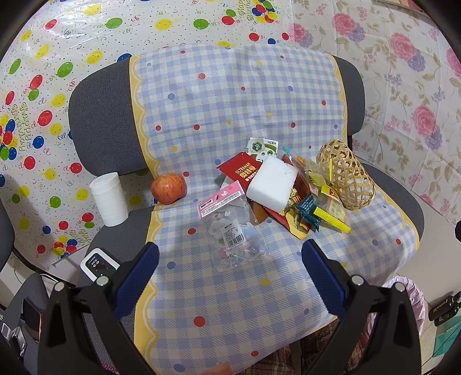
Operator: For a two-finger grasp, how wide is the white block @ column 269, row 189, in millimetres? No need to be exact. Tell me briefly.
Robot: About 66 mm.
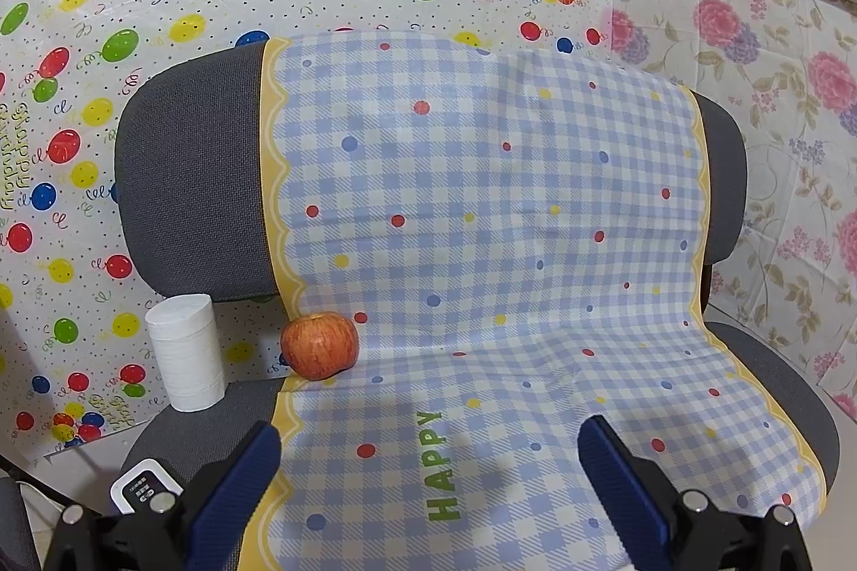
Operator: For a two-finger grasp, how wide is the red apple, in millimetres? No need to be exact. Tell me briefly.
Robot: About 79 mm.
